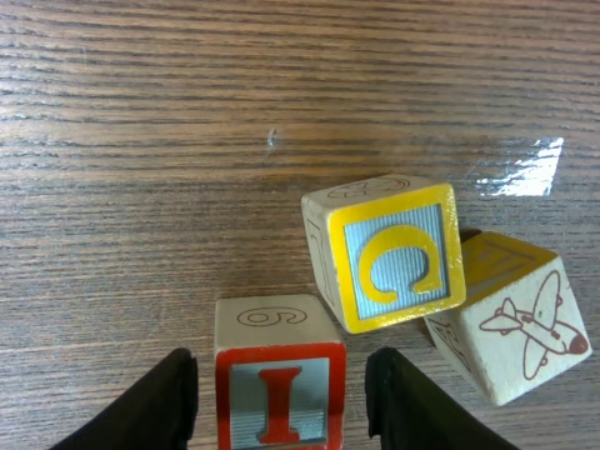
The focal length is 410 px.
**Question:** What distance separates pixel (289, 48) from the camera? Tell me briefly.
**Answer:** That's 10.7 cm.

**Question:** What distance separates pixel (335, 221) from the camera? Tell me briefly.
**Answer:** That's 8.6 cm.

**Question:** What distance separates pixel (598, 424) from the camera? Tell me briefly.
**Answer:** That's 14.9 cm.

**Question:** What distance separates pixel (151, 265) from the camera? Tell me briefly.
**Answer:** That's 11.1 cm.

